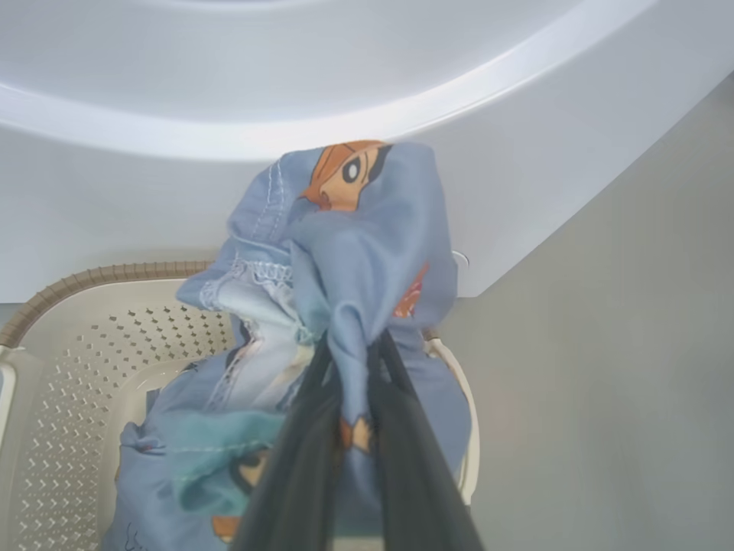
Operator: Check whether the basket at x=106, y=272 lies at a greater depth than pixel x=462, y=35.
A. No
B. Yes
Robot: B.
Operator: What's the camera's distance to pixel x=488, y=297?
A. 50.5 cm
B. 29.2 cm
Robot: A.
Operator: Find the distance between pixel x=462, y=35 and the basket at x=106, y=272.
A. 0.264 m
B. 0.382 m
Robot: A.
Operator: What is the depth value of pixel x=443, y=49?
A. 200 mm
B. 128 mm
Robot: A.
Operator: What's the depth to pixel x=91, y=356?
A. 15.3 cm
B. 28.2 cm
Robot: B.
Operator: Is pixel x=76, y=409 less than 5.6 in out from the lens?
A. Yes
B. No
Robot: B.
